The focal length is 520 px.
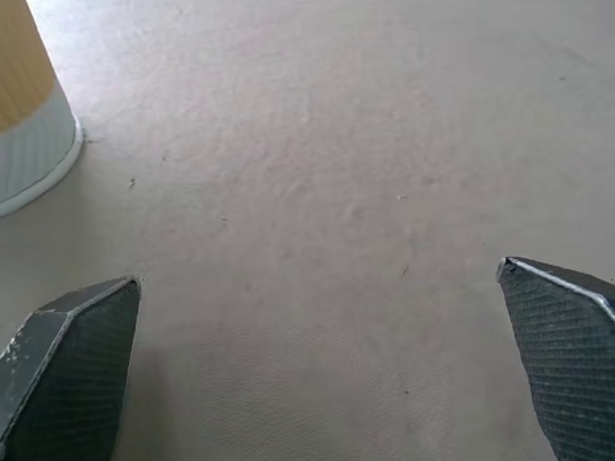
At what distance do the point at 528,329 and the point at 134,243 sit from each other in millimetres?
88

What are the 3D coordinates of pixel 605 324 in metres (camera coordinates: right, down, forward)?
(0.040, 0.013, 0.072)

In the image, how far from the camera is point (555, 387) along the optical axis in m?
0.084

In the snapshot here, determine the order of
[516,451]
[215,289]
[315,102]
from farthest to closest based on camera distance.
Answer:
[315,102]
[215,289]
[516,451]

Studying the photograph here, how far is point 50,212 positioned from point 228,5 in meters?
0.134

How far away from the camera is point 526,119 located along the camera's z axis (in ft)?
0.585

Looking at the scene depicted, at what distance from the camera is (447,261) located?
0.421 feet

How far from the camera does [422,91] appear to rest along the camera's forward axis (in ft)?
0.609

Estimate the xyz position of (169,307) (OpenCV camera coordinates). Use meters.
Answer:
(-0.030, 0.017, 0.112)

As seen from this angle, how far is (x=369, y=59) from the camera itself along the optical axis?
0.652ft

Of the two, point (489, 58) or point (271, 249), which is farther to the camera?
point (489, 58)

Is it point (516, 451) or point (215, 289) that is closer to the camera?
point (516, 451)

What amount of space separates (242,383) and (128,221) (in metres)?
0.055

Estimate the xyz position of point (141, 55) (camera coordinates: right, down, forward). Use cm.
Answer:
(-6.0, -6.3, 18.8)

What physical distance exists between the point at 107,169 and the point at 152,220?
0.026 m

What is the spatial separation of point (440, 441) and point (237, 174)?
0.284 ft

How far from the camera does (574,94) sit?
19.3cm

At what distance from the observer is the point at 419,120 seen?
0.566 ft

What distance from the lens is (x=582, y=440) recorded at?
0.251 feet

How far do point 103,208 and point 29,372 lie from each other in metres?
0.079

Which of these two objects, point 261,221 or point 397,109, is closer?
point 261,221

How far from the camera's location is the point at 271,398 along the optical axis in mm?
99

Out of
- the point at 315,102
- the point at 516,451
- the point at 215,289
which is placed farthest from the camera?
the point at 315,102
